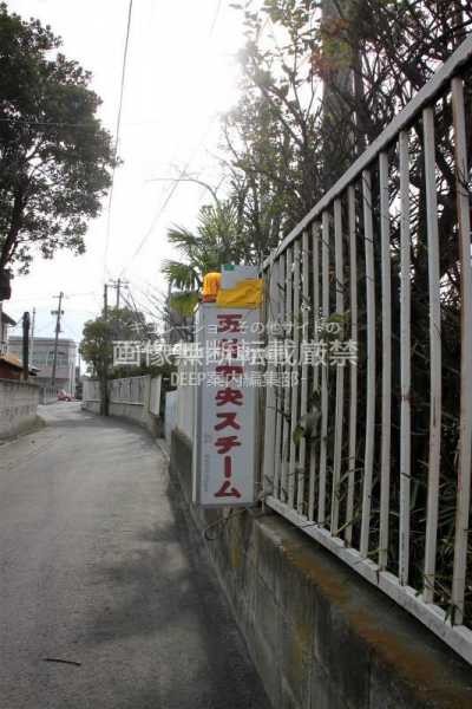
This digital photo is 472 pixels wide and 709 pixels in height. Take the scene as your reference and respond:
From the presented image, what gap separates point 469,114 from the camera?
7.82ft

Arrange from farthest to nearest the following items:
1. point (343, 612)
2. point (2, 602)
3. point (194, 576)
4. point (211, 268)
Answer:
point (211, 268) > point (194, 576) > point (2, 602) > point (343, 612)

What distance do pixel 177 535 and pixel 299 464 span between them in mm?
3447

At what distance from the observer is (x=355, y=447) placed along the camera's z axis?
239 centimetres

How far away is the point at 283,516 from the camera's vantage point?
10.5 ft

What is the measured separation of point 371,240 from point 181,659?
253 cm

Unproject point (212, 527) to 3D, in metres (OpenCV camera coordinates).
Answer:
(-0.18, 1.38, 4.69)

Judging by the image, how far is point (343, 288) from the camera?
2.53 m

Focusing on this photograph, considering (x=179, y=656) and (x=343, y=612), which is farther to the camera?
(x=179, y=656)

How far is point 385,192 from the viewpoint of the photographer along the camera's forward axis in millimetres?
2008

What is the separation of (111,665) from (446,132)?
3.09 m

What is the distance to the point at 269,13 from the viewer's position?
354 centimetres

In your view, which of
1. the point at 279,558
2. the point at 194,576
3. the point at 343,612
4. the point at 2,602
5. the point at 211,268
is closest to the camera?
the point at 343,612

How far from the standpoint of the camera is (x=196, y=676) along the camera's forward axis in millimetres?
3107

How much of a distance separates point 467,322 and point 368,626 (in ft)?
3.26

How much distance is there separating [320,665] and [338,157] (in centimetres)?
284

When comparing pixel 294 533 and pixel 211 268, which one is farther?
pixel 211 268

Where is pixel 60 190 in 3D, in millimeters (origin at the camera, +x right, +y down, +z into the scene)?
(-5330, -4971, 17844)

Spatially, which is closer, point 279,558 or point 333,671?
point 333,671

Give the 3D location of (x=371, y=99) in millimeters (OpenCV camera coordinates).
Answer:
(753, -1418, 3271)

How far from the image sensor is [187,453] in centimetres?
720

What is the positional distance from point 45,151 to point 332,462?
16651 millimetres

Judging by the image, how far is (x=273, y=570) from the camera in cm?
282
